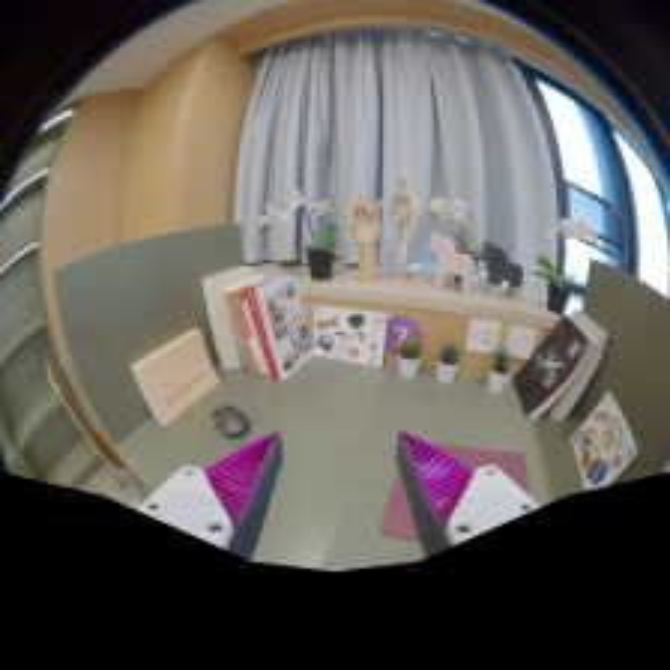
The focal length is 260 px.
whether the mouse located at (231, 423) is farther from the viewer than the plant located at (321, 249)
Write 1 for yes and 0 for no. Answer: 0
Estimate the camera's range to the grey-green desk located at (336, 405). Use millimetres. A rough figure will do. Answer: 578 mm.
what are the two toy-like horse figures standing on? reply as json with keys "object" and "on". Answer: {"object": "horse figures", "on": "ledge"}
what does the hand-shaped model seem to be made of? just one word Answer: wood
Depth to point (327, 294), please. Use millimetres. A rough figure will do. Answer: 731 mm.
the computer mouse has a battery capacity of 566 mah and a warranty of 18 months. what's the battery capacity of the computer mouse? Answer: 566 mah
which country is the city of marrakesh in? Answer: morocco
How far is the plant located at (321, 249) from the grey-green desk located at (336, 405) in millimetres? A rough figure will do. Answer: 455 mm.
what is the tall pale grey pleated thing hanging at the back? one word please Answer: curtain
